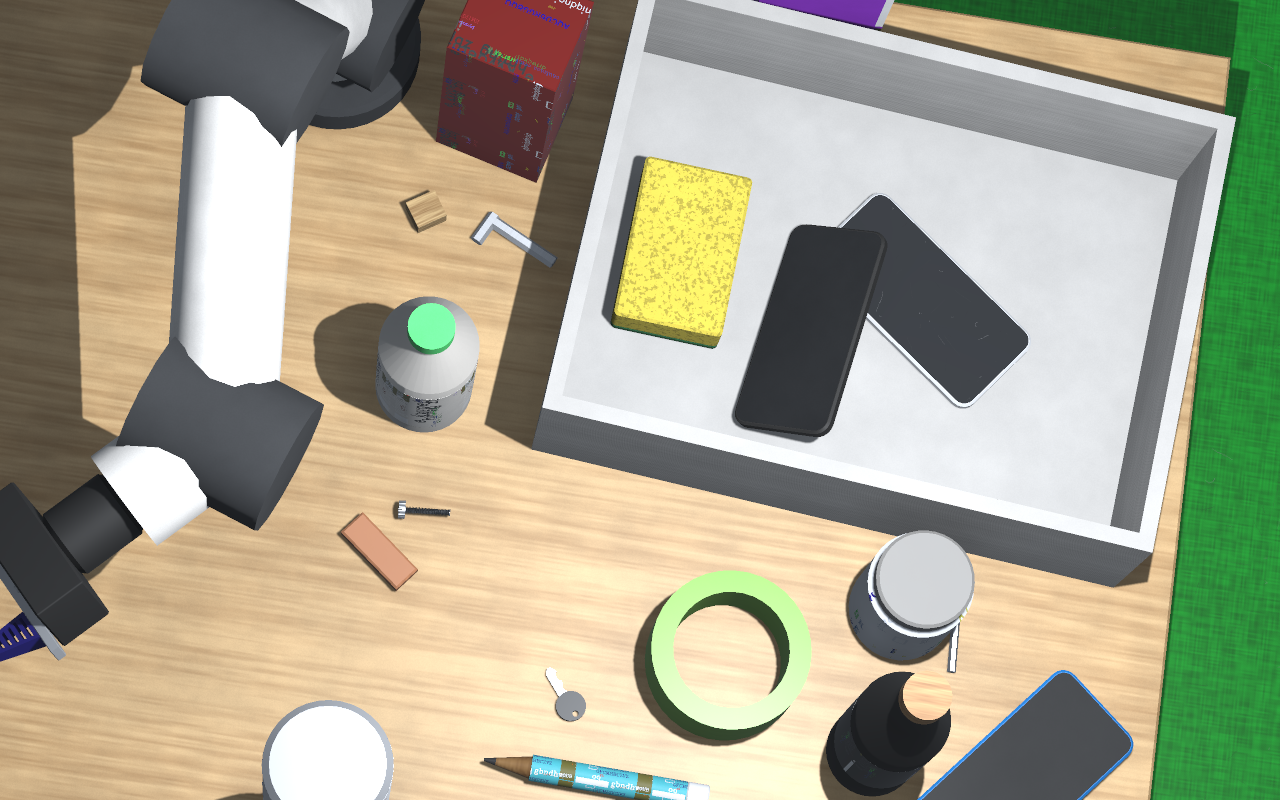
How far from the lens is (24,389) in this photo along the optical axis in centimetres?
249.1

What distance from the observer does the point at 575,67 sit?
2462mm

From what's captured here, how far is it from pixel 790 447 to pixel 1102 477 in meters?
0.212

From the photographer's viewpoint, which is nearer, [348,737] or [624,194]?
[348,737]

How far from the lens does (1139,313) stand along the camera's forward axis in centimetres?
256.8

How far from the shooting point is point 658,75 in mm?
2578

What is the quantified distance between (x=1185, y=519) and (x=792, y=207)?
35.06 inches

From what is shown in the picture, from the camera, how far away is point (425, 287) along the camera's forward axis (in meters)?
2.531

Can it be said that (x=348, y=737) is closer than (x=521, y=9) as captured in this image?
Yes

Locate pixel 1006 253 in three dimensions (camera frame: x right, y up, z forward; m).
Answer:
(0.249, 0.100, 2.569)

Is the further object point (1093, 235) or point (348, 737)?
point (1093, 235)

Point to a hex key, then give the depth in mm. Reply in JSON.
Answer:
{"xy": [513, 237], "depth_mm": 2537}

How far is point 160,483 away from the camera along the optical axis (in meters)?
2.206

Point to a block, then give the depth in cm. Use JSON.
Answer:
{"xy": [379, 551], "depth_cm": 247.6}

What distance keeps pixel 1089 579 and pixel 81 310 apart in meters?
0.694

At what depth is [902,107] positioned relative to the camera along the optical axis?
257.4 centimetres

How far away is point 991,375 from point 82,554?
0.660 m

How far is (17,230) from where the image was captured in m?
2.516

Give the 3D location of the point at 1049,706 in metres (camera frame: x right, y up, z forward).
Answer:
(0.270, -0.202, 2.493)
